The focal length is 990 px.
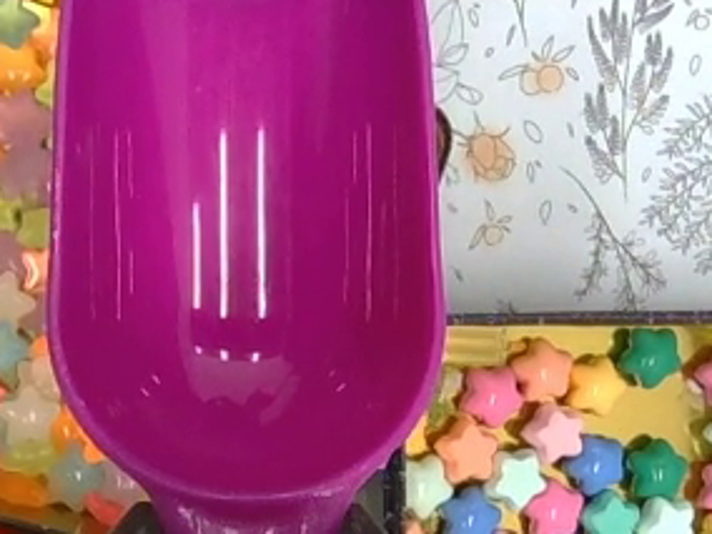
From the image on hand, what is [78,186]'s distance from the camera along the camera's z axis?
154mm

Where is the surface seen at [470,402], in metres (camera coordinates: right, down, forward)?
(0.042, 0.051, 0.371)

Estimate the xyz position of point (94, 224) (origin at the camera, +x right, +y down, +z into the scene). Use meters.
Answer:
(-0.042, -0.007, 0.156)

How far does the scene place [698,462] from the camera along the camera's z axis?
0.40 meters

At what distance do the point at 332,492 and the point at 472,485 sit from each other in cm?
25.4

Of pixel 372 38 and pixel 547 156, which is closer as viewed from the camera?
pixel 372 38

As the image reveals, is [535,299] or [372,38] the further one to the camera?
[535,299]

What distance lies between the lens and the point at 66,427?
333 mm

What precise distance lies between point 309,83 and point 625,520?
0.27 metres

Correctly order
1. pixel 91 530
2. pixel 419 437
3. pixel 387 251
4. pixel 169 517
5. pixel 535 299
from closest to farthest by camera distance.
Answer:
pixel 169 517, pixel 387 251, pixel 91 530, pixel 419 437, pixel 535 299

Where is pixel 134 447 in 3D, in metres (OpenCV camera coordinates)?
(-0.030, 0.024, 0.129)

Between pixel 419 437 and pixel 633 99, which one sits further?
pixel 633 99

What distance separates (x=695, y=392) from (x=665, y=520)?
0.05 m

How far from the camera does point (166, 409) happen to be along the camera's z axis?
147 millimetres

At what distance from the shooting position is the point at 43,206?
33.8cm

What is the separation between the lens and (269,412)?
0.15 meters

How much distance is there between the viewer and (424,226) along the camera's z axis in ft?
0.51

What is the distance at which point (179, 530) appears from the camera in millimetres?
125

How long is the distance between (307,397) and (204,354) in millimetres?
21

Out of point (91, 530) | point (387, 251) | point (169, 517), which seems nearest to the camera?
point (169, 517)

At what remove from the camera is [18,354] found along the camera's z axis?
1.091 feet

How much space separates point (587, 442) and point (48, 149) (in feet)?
0.74

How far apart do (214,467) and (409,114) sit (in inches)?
2.59
